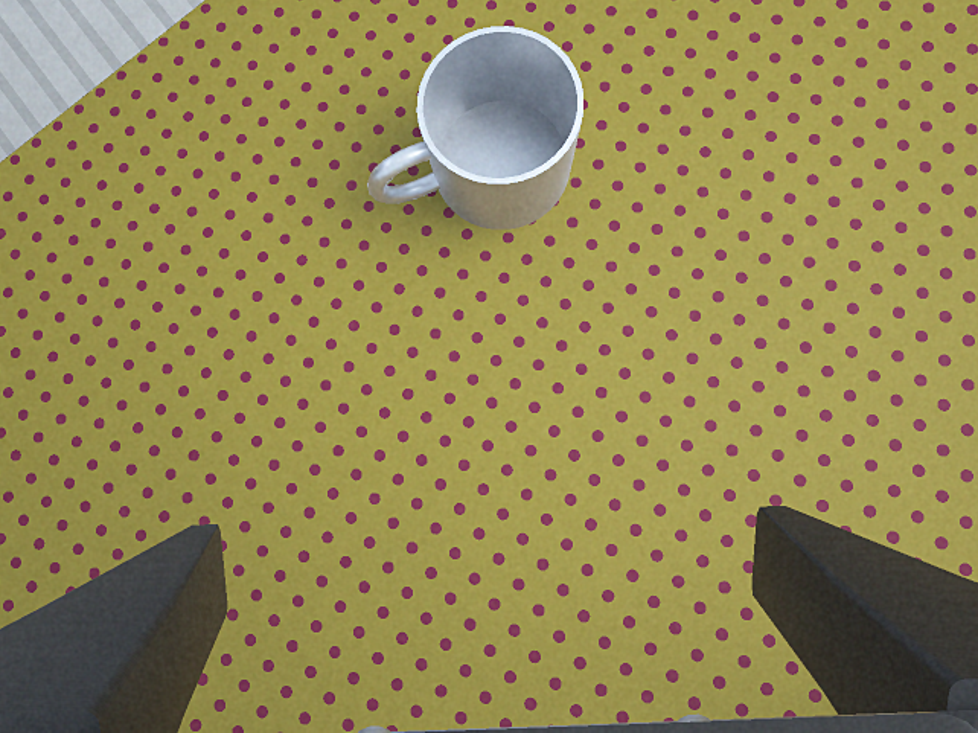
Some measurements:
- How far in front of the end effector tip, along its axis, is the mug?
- 13.4 in
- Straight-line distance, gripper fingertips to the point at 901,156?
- 16.2 in
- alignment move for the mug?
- right by 1.2 in, then up by 3.3 in
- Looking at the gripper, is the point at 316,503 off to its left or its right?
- left
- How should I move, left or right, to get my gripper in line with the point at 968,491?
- right
